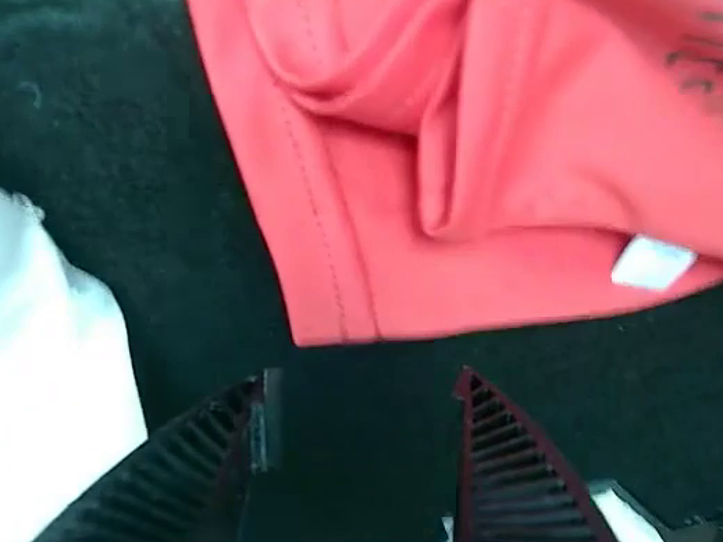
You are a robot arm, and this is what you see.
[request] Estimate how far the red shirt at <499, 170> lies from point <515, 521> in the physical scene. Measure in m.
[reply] 0.083m.
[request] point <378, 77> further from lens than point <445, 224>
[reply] No.
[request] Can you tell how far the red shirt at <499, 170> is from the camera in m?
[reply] 0.147m.
